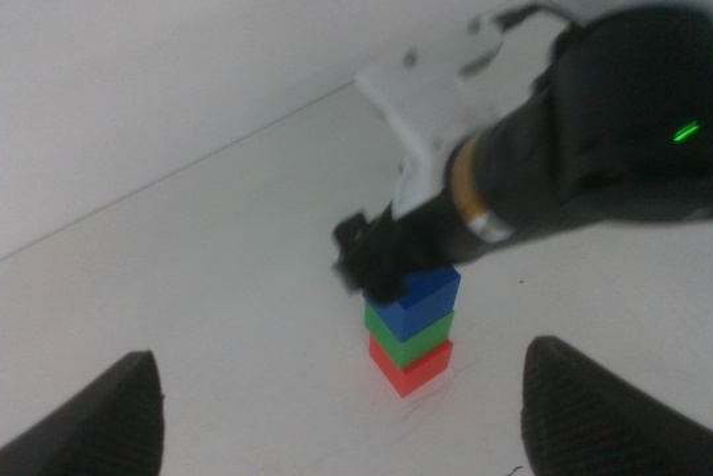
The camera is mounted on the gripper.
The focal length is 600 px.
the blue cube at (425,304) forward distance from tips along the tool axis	272 millimetres.
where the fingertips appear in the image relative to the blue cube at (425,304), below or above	Below.
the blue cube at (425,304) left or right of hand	Right.
